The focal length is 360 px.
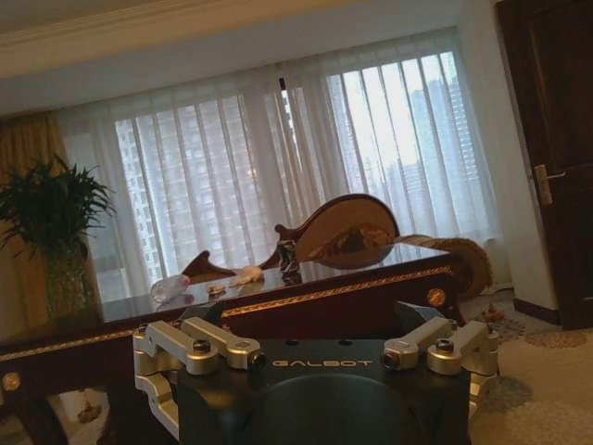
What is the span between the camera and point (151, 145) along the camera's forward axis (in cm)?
314.8

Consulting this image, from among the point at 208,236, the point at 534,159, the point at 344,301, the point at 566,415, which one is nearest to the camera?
the point at 344,301

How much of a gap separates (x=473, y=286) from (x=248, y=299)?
1253mm

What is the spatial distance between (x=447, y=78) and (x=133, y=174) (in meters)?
2.884

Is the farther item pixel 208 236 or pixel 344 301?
pixel 208 236

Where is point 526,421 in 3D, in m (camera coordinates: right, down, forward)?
(0.945, 0.799, 1.453)

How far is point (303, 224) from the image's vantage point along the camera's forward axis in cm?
255.3

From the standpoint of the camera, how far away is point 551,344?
2.022 metres

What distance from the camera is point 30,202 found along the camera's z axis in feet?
7.530

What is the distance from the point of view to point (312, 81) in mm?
3179

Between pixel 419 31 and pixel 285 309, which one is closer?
pixel 285 309

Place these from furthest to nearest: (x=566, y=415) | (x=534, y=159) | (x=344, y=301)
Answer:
1. (x=534, y=159)
2. (x=566, y=415)
3. (x=344, y=301)

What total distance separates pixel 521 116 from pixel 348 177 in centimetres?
137.5

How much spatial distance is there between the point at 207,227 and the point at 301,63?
166.4 cm

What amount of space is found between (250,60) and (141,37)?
810 mm

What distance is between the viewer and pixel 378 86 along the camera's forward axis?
316.6 cm

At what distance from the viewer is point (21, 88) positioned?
2.447 m

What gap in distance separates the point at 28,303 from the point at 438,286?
3.363 metres

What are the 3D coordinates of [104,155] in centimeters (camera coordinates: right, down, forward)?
(-166.6, -61.0, 315.6)

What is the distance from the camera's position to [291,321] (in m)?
0.859

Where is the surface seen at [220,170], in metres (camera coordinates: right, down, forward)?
(-0.640, -0.475, 3.150)

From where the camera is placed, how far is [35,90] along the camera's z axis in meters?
2.518

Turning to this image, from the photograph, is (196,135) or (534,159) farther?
(196,135)
